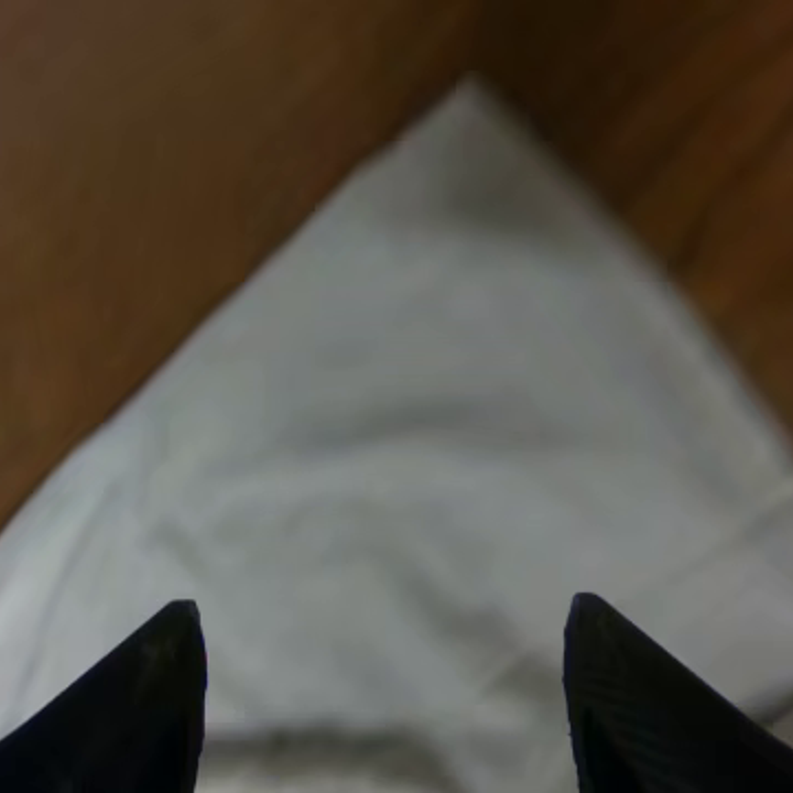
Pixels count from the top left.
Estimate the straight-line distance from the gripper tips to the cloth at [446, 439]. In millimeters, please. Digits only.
119
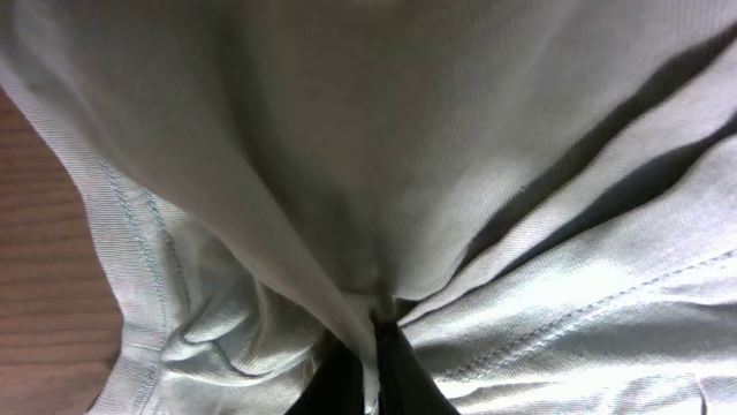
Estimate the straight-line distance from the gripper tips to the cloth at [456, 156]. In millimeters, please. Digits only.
51
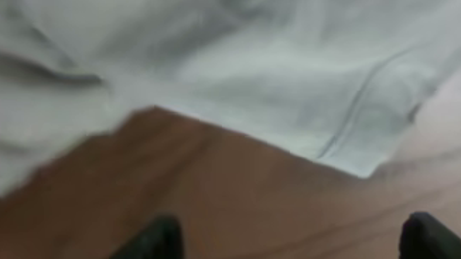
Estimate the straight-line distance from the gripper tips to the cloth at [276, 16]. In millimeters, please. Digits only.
85
